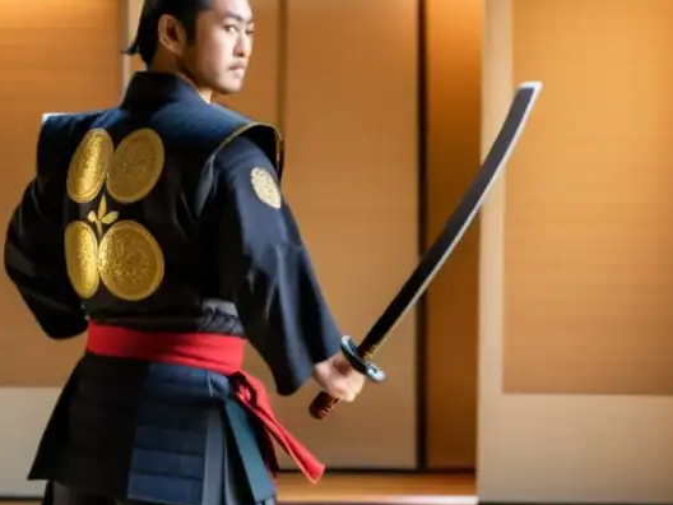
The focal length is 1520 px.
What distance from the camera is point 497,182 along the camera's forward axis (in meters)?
5.14

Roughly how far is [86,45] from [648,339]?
2162 millimetres

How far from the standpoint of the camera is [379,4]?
224 inches

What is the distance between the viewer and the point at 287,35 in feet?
18.5

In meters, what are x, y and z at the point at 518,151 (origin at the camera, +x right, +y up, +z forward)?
(0.62, 0.34, 5.18)

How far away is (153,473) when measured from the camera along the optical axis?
243cm

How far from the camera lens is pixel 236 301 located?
236 centimetres

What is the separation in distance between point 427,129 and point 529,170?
0.70 m

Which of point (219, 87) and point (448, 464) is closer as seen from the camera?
point (219, 87)

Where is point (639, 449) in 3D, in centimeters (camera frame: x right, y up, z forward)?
(103, -67, 518)

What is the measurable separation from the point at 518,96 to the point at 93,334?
82cm

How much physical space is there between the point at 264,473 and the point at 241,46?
0.71m

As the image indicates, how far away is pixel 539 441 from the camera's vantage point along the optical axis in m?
5.17

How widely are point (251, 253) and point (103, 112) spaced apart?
49 centimetres

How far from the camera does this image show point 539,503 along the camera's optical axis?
17.0ft

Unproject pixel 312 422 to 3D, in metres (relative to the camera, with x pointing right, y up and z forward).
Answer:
(-0.09, -0.65, 5.79)

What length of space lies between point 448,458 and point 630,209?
1.29 metres

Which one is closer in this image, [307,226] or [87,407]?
[87,407]

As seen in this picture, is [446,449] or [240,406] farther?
[446,449]

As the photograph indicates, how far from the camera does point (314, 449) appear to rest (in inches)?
229

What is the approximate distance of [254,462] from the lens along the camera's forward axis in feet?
8.14
